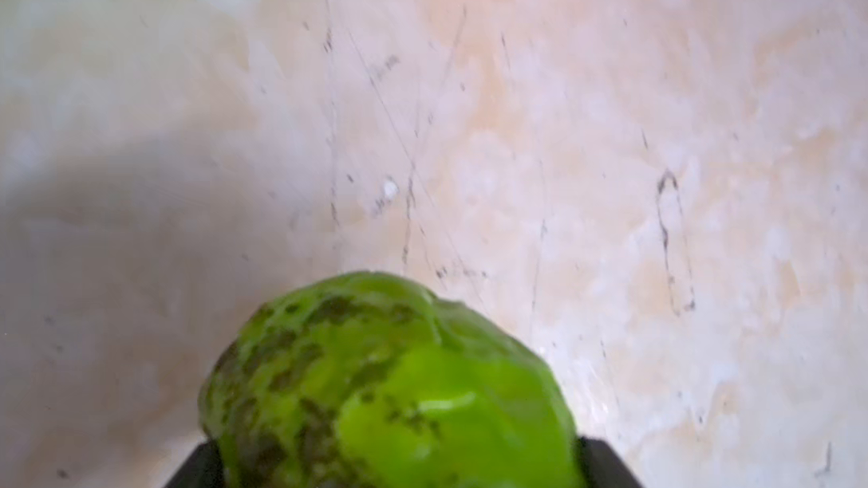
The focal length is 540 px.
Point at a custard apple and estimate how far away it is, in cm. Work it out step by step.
Position in the image: (369, 359)
Edge pixels: (222, 462), (578, 462)
Apparent size = 578 - 222 = 356 px
Actual size ≈ 5.3 cm
Distance from the camera = focal length × actual size / apparent size = 540 × 5.3 / 356 = 8.0 cm
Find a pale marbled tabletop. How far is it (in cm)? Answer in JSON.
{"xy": [38, 112], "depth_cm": 17.4}
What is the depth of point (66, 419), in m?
0.161
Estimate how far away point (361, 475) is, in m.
0.068
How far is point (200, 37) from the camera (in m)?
0.194
